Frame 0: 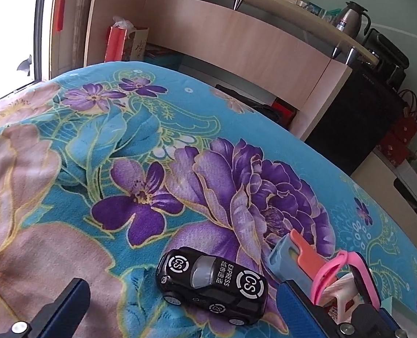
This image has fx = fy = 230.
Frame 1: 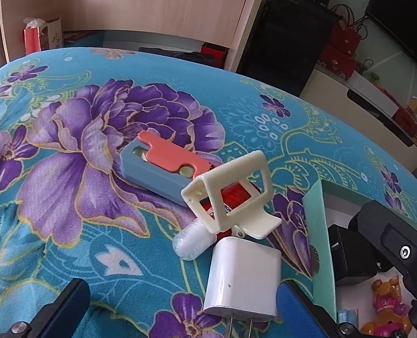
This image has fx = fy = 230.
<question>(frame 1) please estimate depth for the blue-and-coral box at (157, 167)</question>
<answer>~154 mm</answer>
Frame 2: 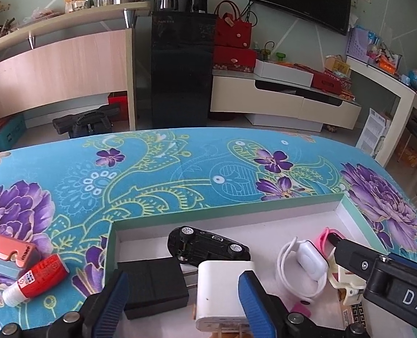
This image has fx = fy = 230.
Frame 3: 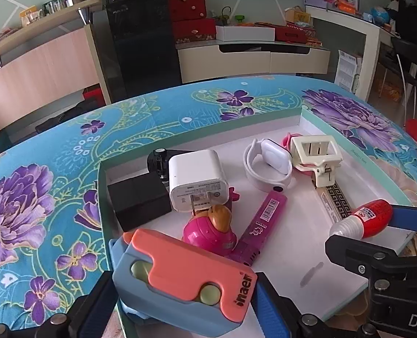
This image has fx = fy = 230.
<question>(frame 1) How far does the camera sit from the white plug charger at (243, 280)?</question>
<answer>~106 mm</answer>
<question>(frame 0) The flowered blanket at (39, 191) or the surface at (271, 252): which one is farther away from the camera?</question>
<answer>The surface at (271, 252)</answer>
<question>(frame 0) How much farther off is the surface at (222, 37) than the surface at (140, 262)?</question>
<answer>~1085 mm</answer>
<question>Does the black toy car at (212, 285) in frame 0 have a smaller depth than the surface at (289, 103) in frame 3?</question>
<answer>Yes</answer>
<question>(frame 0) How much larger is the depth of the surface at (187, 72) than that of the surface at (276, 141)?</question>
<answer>~1283 mm</answer>
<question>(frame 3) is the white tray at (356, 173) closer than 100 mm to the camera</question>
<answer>No</answer>
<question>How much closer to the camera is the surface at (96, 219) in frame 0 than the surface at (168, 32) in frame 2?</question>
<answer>845 mm</answer>
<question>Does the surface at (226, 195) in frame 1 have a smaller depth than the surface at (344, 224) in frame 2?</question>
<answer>Yes</answer>
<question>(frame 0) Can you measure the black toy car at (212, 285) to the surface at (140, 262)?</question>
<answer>~49 mm</answer>
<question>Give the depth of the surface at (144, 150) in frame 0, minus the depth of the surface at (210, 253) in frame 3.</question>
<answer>84 mm</answer>
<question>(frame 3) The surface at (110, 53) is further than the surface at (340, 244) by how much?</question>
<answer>~1111 mm</answer>
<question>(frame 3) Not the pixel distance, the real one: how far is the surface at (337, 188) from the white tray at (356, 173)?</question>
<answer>~73 mm</answer>
